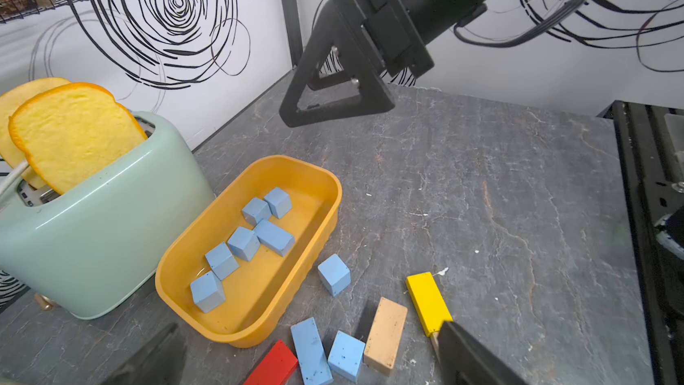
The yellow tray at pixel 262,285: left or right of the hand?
I'd say left.
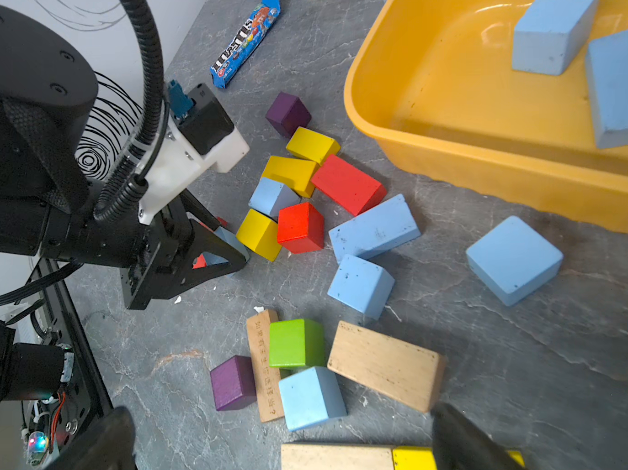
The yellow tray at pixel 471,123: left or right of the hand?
I'd say right.
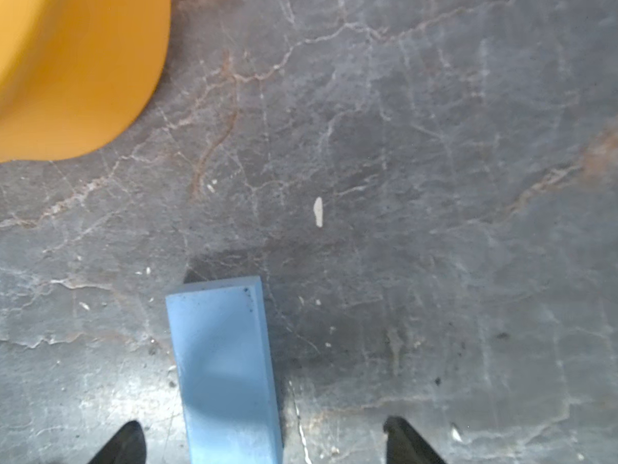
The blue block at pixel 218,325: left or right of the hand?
I'd say left.
